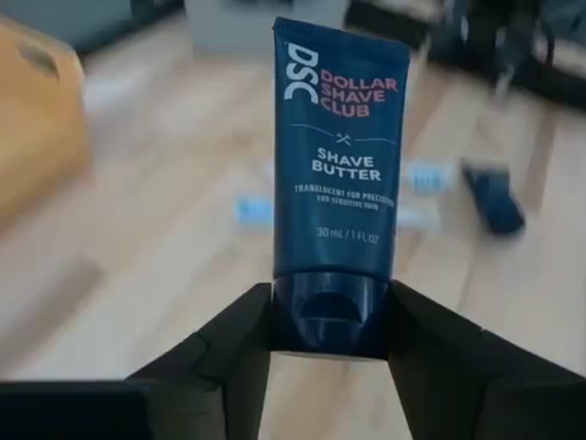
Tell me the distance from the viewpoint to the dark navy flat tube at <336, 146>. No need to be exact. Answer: 4 in
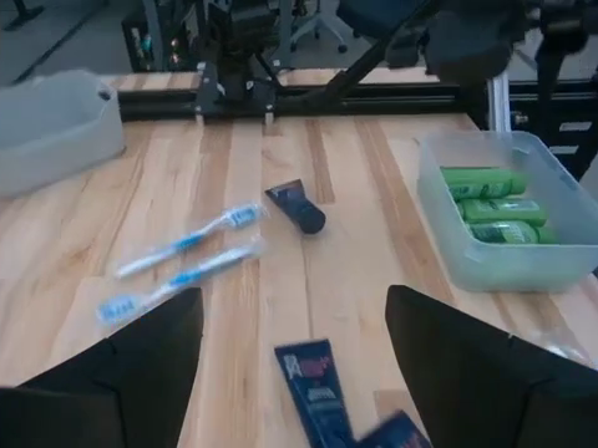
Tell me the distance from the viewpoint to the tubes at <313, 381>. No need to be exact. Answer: 12 in
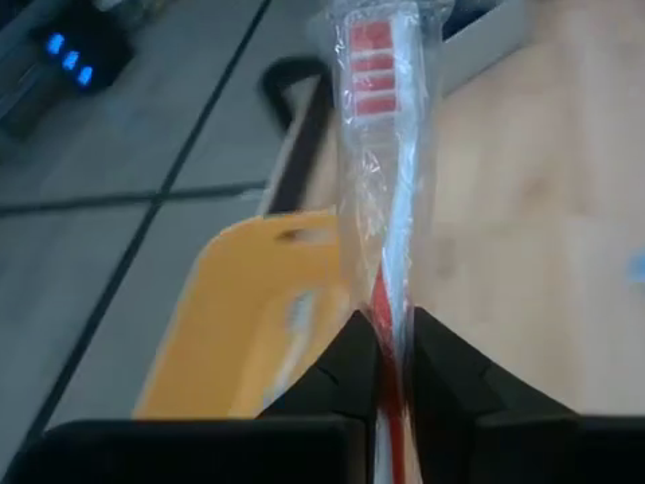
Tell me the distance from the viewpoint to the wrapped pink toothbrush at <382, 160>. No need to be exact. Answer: 4 in
